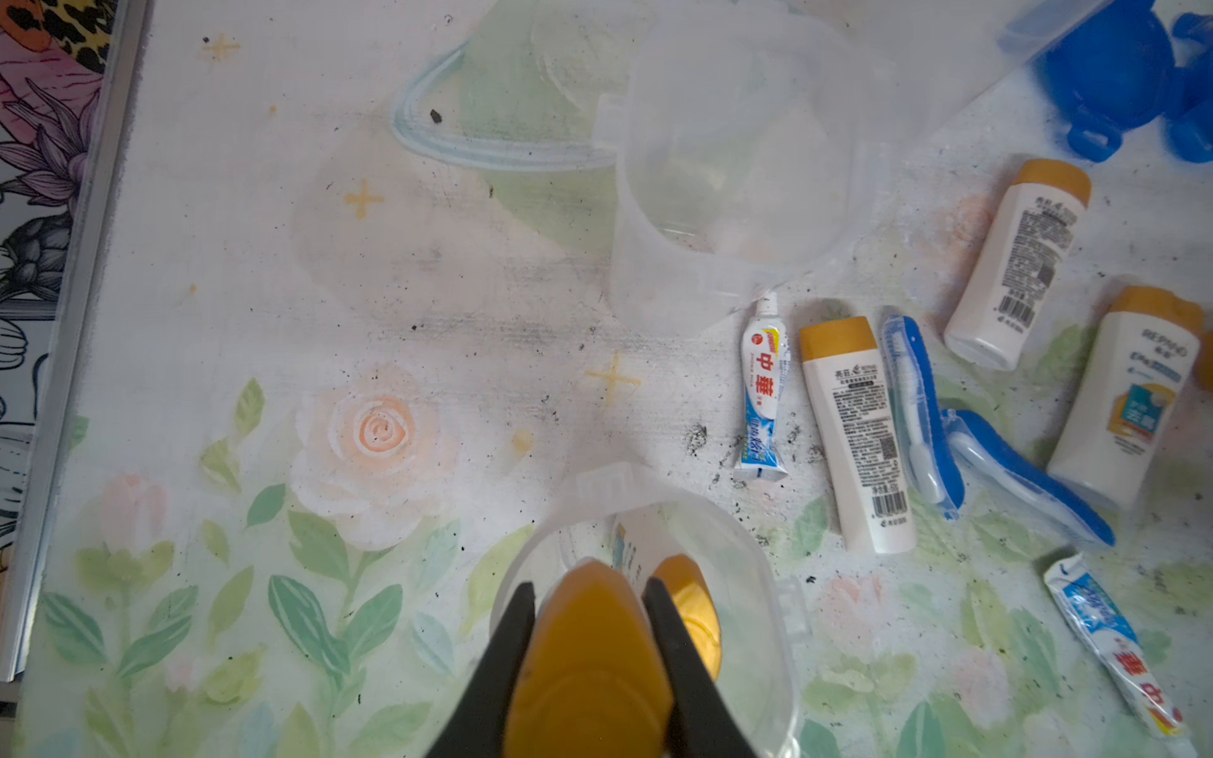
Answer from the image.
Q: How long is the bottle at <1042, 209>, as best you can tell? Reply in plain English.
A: My estimate is 122 millimeters.
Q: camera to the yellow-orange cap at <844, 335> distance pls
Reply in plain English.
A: 234 millimeters from the camera.
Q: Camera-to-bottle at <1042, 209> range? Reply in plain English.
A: The bottle at <1042, 209> sits about 241 millimeters away.
